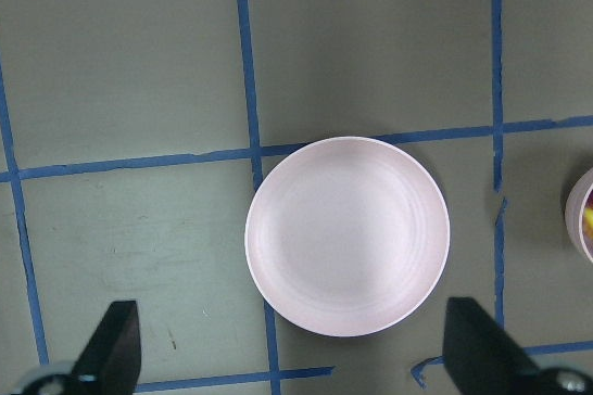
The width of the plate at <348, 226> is 19.4 centimeters.
